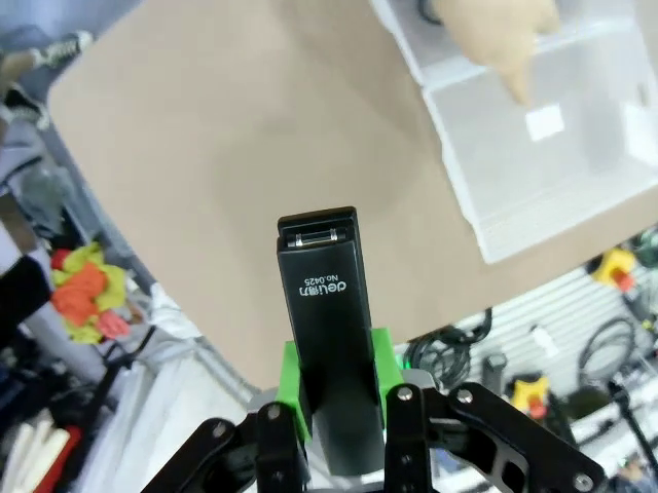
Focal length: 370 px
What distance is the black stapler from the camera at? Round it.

The black stapler is at a depth of 5 in.

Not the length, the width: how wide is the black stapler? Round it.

For the black stapler, the width is 1 in.

